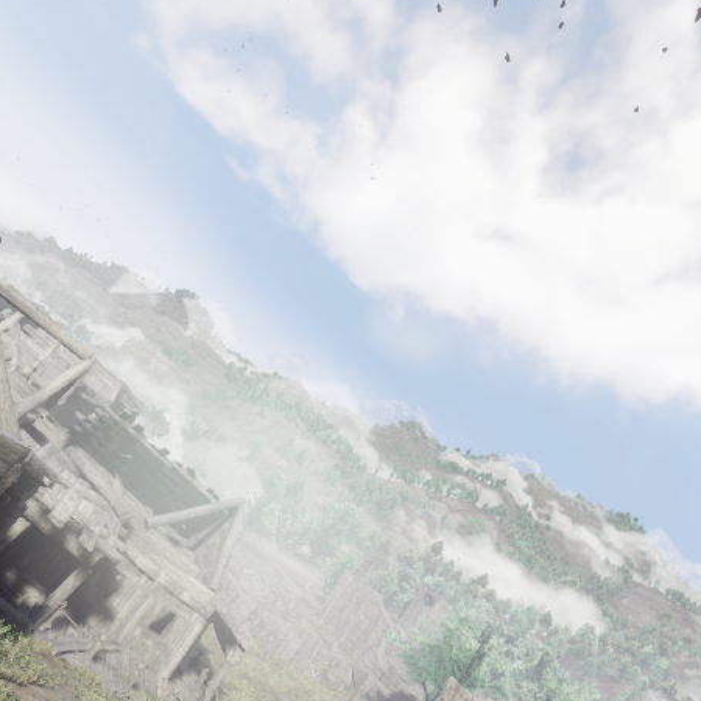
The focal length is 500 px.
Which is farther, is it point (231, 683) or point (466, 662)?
point (466, 662)

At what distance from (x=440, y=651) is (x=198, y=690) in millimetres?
21918

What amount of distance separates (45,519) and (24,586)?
335 cm

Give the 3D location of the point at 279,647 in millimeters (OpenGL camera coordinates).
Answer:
(-4842, -20653, -34164)

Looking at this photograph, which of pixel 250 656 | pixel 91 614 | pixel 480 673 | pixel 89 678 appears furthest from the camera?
pixel 480 673

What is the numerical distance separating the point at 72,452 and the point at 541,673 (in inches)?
2857

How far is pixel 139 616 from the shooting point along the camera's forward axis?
57.2 feet

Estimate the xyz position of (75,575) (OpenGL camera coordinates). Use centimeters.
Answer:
(-809, -671, -1491)

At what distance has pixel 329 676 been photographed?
119ft

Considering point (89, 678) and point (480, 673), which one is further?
point (480, 673)

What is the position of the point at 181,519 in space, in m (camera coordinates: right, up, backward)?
(-7.02, -7.14, -20.95)

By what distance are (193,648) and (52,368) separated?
17552 millimetres

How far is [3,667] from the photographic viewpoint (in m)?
10.2

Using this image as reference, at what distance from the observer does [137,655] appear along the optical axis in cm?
1725

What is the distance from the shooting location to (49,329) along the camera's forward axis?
20852mm

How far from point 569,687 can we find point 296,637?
24.6 metres

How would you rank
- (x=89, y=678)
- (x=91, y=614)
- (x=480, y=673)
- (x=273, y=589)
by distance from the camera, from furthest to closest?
1. (x=273, y=589)
2. (x=480, y=673)
3. (x=91, y=614)
4. (x=89, y=678)

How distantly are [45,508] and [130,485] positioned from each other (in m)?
10.8

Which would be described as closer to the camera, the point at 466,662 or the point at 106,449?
the point at 106,449

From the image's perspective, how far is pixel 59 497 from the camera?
14962 millimetres

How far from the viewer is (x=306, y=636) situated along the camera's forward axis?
135ft

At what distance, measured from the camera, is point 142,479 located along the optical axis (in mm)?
24373

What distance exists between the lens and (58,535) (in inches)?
581
